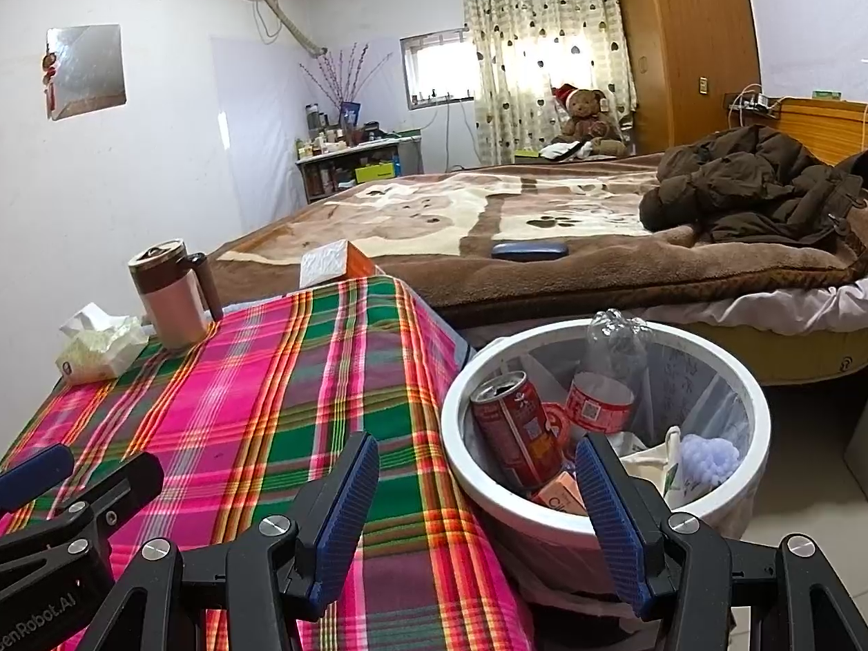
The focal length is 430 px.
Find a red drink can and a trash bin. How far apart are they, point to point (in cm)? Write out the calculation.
Red drink can: at (507, 406), depth ~ 30.9 cm
Trash bin: at (695, 388), depth ~ 34.1 cm
Gap in the image plane ~ 17.3 cm
Depth gap = 34.1 - 30.9 = 3.2 cm
Distance = sqrt(gap in the image plane**2 + depth gap**2) = sqrt(17.3**2 + 3.2**2) = 17.6 cm
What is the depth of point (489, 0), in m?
2.077
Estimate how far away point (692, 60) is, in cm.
150.4
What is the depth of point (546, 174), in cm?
167.3
